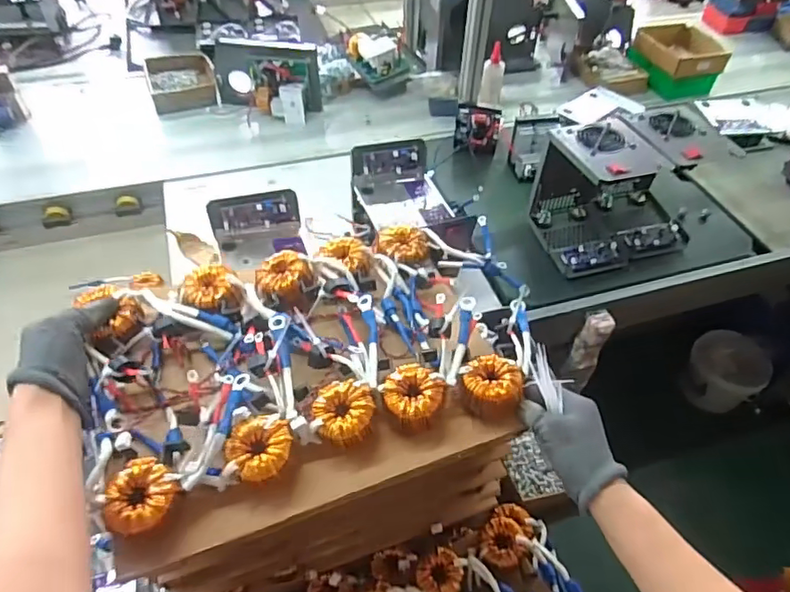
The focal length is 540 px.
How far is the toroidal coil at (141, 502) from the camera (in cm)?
44.3
